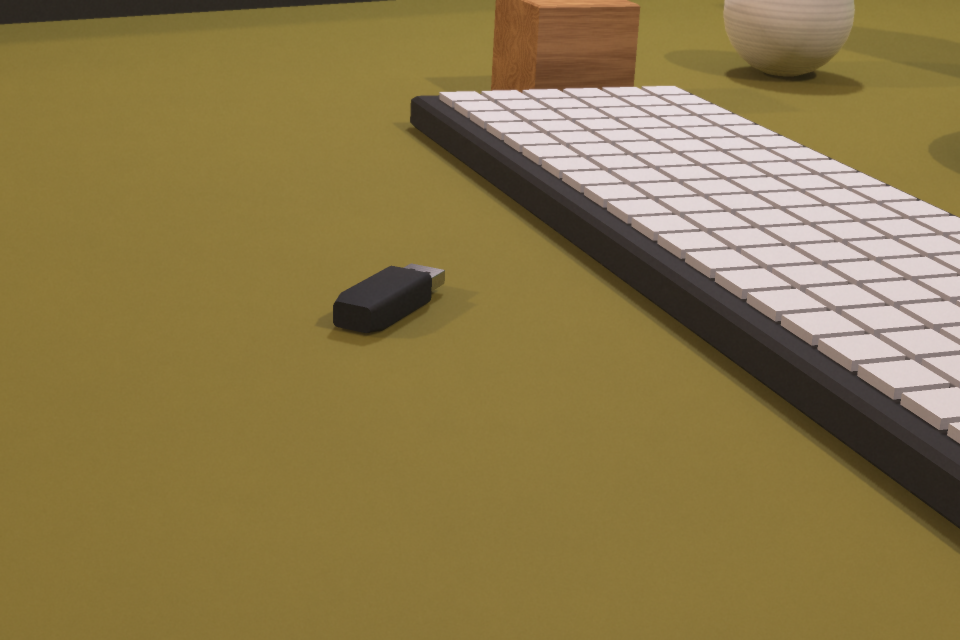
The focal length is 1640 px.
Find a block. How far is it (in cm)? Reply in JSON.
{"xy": [564, 44], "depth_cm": 73.2}
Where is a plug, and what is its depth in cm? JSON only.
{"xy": [386, 297], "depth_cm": 46.7}
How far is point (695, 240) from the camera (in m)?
0.510
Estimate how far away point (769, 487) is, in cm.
38.3
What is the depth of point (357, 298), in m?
0.466
